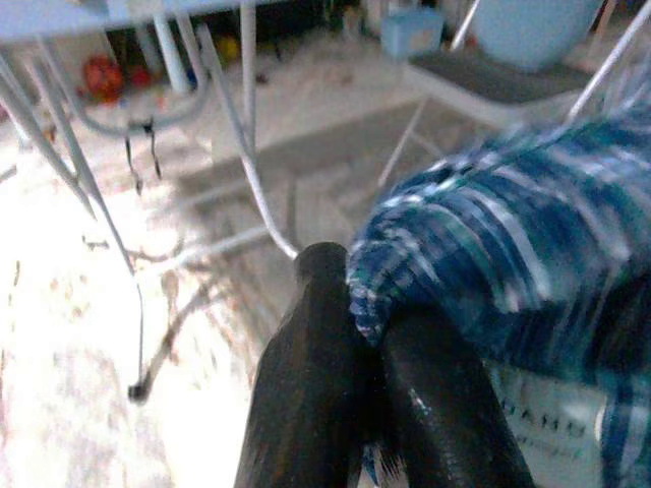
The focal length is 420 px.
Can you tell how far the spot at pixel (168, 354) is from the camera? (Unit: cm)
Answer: The depth is 92 centimeters.
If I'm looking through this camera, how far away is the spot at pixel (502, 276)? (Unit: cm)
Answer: About 7 centimeters.
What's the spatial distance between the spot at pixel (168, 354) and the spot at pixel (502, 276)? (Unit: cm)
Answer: I get 96 centimeters.
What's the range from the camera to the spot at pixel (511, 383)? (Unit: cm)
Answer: Somewhere near 9 centimeters.
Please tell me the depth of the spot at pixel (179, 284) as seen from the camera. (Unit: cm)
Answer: The spot at pixel (179, 284) sits about 106 centimeters away.
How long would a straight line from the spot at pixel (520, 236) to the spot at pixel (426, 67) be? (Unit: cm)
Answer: Approximately 104 centimeters.
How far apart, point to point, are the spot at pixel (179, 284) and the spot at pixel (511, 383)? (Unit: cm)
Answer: Around 106 centimeters.
